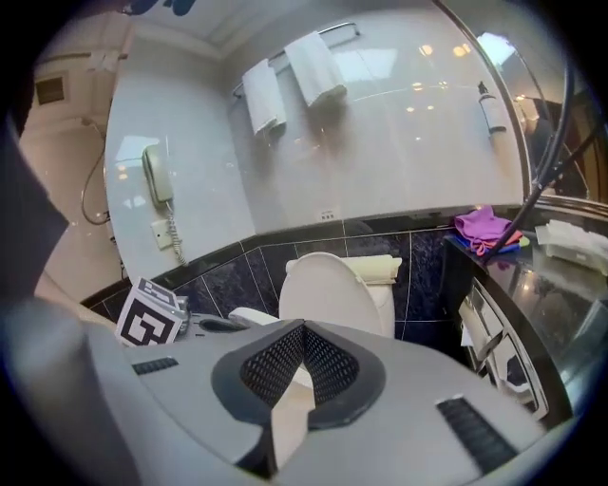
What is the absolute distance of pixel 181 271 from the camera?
412 mm

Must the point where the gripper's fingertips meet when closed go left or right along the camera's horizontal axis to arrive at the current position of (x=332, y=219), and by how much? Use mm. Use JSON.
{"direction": "right", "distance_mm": 113}

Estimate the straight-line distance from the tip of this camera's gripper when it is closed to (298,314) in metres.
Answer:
0.39

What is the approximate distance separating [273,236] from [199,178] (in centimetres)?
41.3

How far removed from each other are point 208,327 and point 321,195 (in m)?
0.51

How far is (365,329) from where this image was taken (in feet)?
1.15

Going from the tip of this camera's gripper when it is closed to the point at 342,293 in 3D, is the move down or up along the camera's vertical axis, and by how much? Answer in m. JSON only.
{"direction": "down", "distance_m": 0.072}

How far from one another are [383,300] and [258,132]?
71.1 cm

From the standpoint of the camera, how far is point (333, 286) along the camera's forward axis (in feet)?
1.27

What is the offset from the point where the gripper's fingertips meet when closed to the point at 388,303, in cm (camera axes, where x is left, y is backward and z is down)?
(-26.7, -28.9, 11.9)

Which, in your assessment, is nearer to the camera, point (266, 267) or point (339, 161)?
point (339, 161)

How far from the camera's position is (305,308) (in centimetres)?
44.4

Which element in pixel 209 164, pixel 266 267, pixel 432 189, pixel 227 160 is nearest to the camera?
pixel 432 189

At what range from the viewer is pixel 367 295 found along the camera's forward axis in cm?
33.4

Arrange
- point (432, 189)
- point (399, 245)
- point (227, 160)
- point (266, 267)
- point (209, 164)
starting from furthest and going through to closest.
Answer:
point (266, 267)
point (227, 160)
point (209, 164)
point (399, 245)
point (432, 189)

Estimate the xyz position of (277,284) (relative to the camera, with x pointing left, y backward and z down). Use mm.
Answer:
(152, -795, 205)

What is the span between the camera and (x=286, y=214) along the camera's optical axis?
607mm

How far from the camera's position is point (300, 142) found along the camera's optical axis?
18.39 inches

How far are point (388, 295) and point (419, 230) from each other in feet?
0.78

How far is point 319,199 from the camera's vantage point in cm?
51.9

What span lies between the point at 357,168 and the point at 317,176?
0.14 metres

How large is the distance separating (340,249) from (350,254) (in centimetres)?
4.3

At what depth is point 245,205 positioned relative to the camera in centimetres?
68.1

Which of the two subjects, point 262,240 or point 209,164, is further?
point 262,240

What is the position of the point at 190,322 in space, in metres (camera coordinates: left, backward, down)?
(0.171, -0.167, 0.111)

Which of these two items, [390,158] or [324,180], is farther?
[324,180]

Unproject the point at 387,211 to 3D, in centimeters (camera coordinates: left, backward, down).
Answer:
(-27.2, -42.7, -12.3)
